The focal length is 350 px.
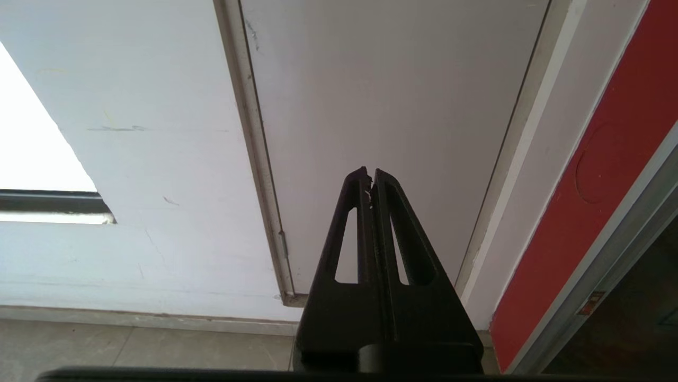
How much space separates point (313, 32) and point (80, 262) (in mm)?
991

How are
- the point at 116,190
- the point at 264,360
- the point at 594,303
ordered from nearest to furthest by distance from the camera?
the point at 594,303
the point at 116,190
the point at 264,360

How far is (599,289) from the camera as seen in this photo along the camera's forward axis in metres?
0.631

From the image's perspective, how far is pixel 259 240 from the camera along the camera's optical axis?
35.03 inches

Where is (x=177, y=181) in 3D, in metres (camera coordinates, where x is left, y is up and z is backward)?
(0.369, 0.027, -0.777)

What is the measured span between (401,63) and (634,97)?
0.355 metres

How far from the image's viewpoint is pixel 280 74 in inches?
24.80

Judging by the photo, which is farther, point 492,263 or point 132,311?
point 132,311

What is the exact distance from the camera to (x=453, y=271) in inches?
37.73

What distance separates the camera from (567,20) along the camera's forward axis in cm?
53.2

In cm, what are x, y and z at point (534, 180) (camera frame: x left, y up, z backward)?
(-39.6, 2.7, -69.7)

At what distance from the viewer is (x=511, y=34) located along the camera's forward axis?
55.9 centimetres

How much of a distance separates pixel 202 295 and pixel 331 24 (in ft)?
2.930

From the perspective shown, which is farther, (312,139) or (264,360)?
(264,360)

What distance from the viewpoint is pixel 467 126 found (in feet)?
2.201

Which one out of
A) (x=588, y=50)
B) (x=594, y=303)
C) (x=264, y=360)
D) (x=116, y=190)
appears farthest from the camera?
(x=264, y=360)

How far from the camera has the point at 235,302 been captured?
109.1cm

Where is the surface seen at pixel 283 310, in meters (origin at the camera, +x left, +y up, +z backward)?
(0.183, -0.373, -1.099)

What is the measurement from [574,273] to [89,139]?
3.284 ft

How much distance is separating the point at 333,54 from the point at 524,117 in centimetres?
37.6

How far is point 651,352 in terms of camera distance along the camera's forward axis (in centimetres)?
76.7

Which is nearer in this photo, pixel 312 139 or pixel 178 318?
pixel 312 139

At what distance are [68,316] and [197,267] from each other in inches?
26.22
